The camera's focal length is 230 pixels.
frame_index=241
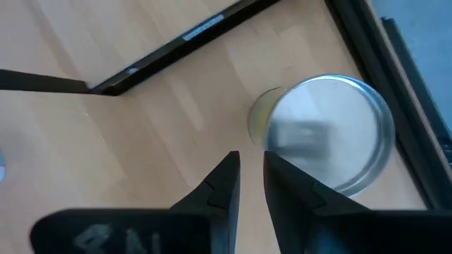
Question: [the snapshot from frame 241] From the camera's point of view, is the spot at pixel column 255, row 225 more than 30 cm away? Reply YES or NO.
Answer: NO

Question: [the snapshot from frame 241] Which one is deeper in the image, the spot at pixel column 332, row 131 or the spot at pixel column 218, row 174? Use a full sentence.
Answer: In terms of distance to the camera, between the spot at pixel column 218, row 174 and the spot at pixel column 332, row 131 the larger belongs to the spot at pixel column 332, row 131.

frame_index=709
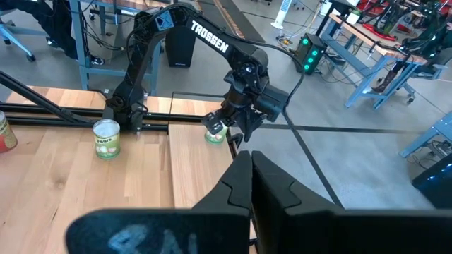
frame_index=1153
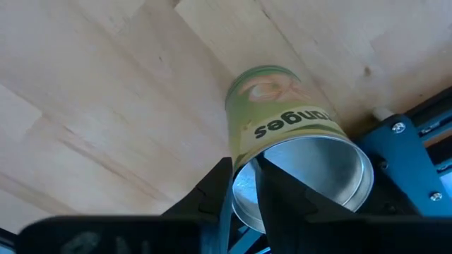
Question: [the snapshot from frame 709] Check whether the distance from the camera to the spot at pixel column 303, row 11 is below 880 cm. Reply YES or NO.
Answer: YES

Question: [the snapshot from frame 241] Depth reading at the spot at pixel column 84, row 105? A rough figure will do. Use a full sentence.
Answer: Relative to the camera, the spot at pixel column 84, row 105 sits at a depth of 22 cm.

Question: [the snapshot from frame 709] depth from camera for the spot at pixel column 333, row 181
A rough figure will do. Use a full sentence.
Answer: From the lens, the spot at pixel column 333, row 181 is about 210 cm away.

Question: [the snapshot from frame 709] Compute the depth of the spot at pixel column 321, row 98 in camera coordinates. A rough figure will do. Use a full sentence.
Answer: Seen from the camera, the spot at pixel column 321, row 98 lies at a depth of 328 cm.

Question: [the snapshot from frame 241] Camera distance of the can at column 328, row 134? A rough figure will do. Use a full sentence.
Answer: The depth of the can at column 328, row 134 is 12 cm.

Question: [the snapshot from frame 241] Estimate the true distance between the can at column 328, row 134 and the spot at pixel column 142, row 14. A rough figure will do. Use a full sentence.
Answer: The actual distance between the can at column 328, row 134 and the spot at pixel column 142, row 14 is close to 15 cm.

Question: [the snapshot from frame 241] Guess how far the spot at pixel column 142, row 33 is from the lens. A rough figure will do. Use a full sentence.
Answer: The camera is separated from the spot at pixel column 142, row 33 by 17 cm.

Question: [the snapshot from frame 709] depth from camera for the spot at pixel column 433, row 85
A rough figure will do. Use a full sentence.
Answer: The spot at pixel column 433, row 85 is at a depth of 495 cm.

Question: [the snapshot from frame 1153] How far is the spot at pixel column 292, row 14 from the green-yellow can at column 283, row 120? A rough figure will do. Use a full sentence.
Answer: From the spot at pixel column 292, row 14 to the green-yellow can at column 283, row 120 it is 9 cm.

